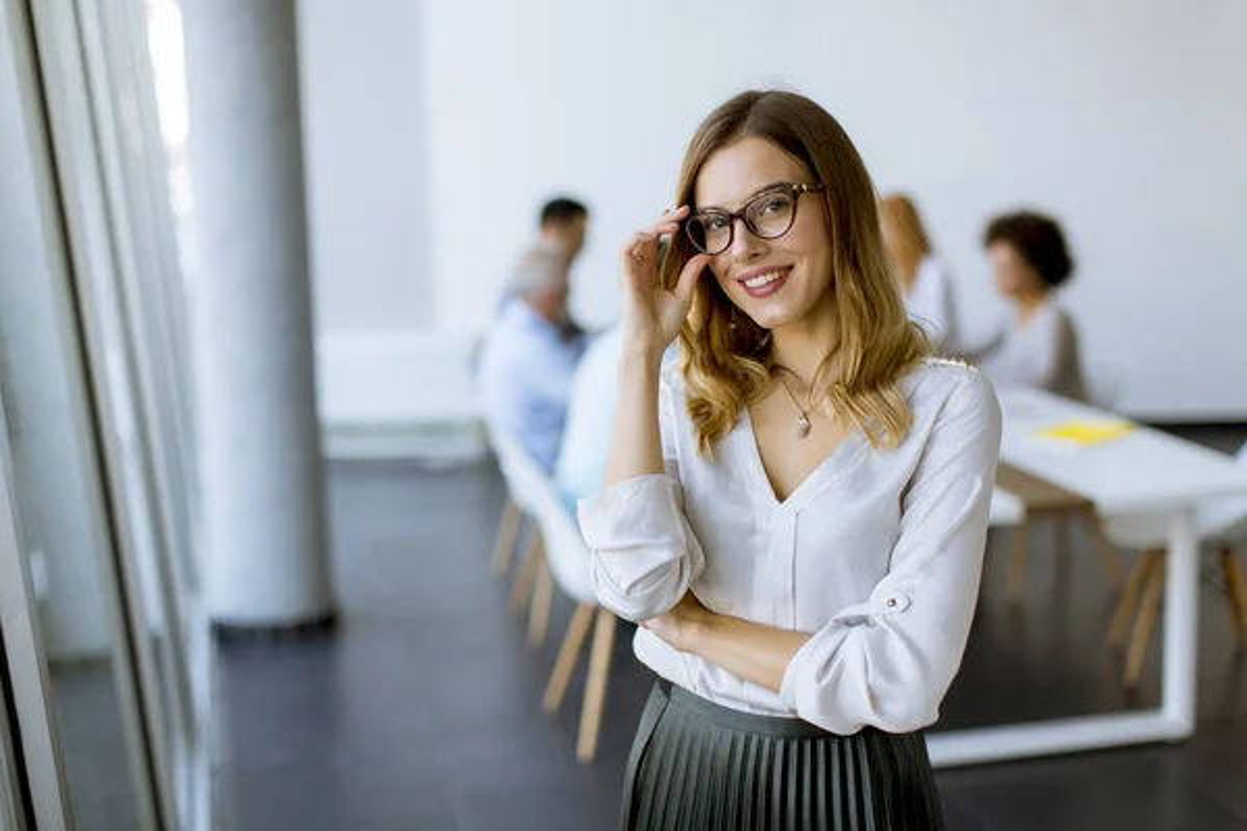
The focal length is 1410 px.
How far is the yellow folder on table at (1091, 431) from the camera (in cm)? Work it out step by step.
Endpoints: (1036, 432), (1130, 432)
Physical size ≈ 31.8 cm
Size in pixels = 1130 − 1036 = 94 px
Distance = focal length × physical size / size in pixels = 1410 × 31.8 / 94 = 477.0 cm
